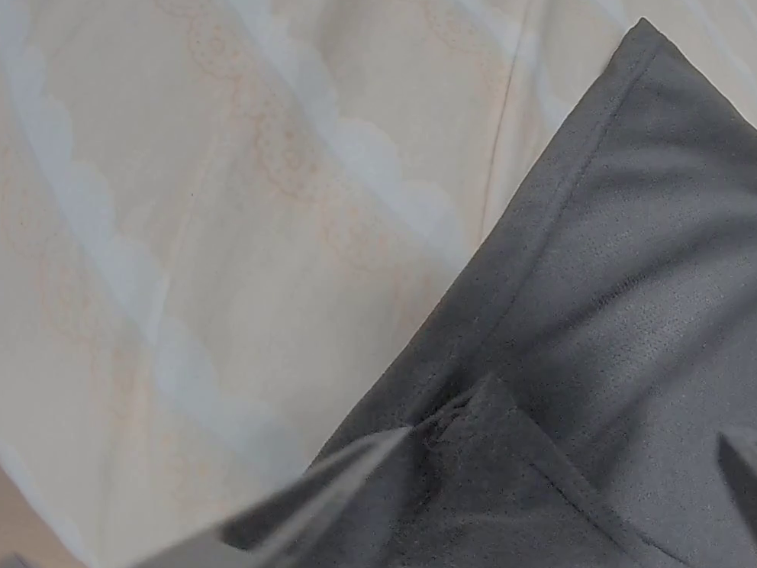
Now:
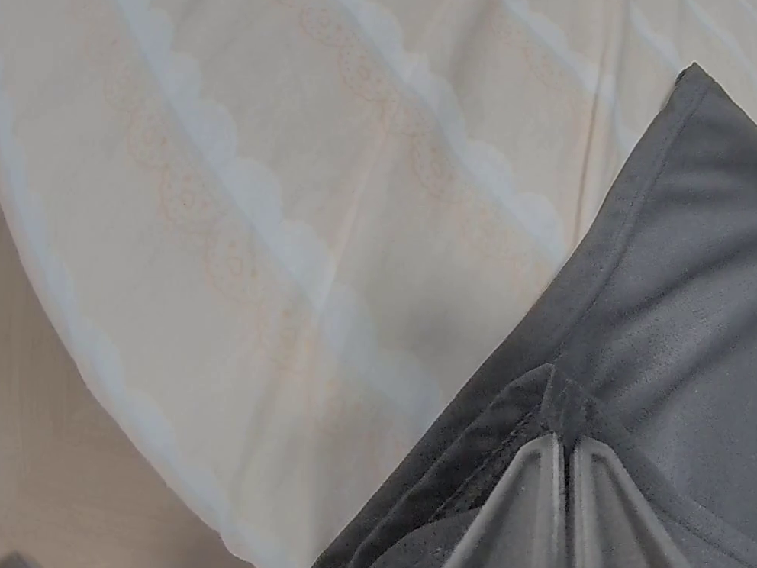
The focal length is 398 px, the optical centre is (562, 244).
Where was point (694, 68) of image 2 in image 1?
[643, 24]
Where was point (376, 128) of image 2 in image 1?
[223, 112]
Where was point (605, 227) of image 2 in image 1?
[519, 223]
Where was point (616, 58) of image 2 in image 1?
[545, 13]
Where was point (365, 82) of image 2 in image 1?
[217, 55]
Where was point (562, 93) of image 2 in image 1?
[469, 55]
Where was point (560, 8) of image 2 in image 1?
out of view
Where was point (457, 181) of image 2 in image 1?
[320, 172]
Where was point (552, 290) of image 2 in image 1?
[444, 309]
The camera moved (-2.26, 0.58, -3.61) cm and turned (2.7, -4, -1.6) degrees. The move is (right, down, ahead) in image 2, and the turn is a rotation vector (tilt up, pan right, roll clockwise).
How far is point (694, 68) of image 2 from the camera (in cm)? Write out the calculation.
In image 1: (643, 24)
Lens distortion: too large to triangulate
Depth ≈ 21.5 cm
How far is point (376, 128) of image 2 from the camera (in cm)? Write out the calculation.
In image 1: (223, 112)
Lens distortion: too large to triangulate
Depth ≈ 13.4 cm
